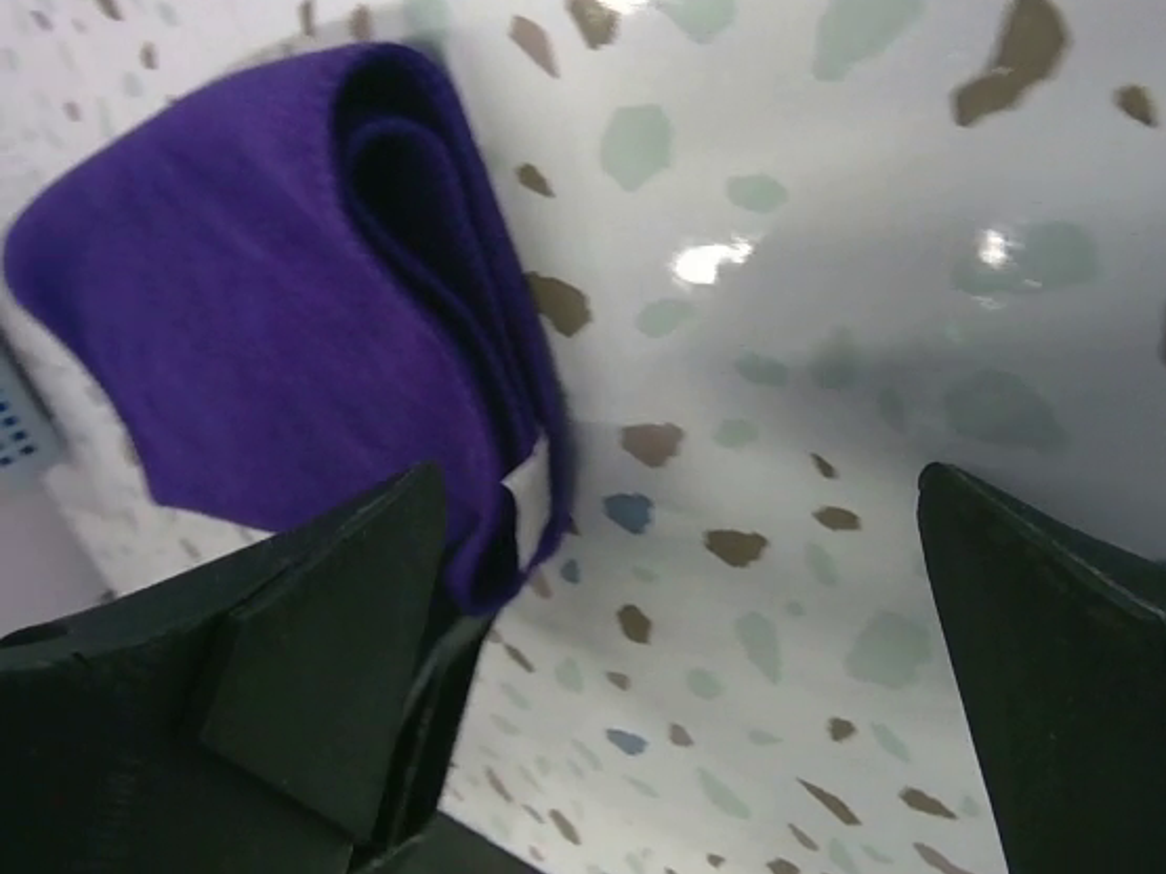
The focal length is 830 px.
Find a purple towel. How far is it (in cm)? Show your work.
Location: (282, 276)
Opposite edges: (176, 104), (506, 599)
Size in pixels = √((506 - 176)² + (599 - 104)²) = 595 px
True size ≈ 15.7 cm
Distance from the camera = focal length × true size / size in pixels = 830 × 15.7 / 595 = 21.9 cm
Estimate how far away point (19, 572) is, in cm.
70.4
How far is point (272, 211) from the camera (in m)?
0.212
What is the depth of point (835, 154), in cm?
13.3
